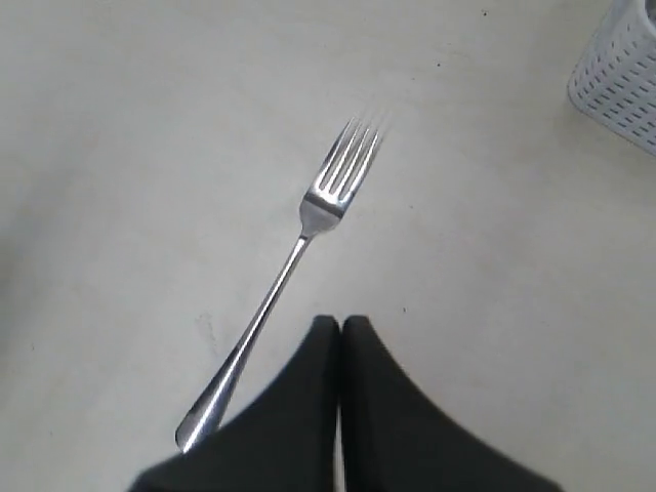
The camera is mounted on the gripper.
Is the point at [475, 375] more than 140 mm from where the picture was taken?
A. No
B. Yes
B
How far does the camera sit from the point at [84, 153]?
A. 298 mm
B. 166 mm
A
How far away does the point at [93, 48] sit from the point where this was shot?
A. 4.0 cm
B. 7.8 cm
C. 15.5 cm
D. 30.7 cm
D
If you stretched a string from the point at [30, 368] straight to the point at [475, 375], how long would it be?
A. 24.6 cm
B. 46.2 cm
A
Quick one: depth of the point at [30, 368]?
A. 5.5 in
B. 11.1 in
B
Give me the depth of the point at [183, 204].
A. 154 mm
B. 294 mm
B
